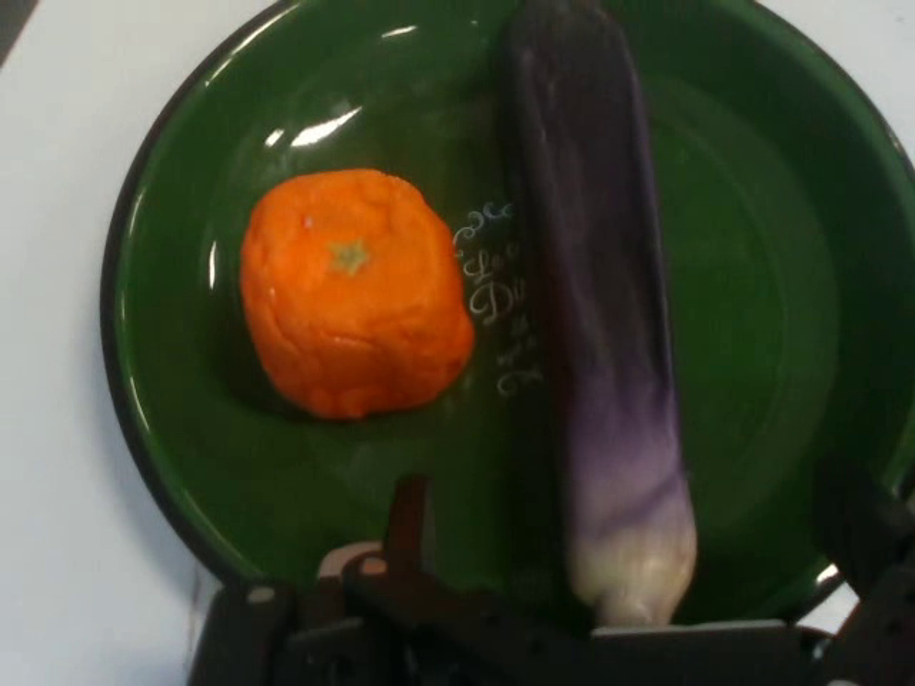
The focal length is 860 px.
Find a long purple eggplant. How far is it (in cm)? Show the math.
Pixel: (601, 359)
Opposite edges: (543, 319), (667, 304)
Size in pixels = √((667 − 543)² + (319 − 304)²) = 125 px
Real size ≈ 3.2 cm
Distance from the camera = focal length × real size / size in pixels = 860 × 3.2 / 125 = 22.0 cm
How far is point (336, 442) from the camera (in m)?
0.239
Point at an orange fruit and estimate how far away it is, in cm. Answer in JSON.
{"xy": [356, 292], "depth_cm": 20.4}
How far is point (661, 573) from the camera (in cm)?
19.1
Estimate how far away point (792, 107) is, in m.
0.260
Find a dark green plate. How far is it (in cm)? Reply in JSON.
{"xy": [757, 286], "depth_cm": 25.3}
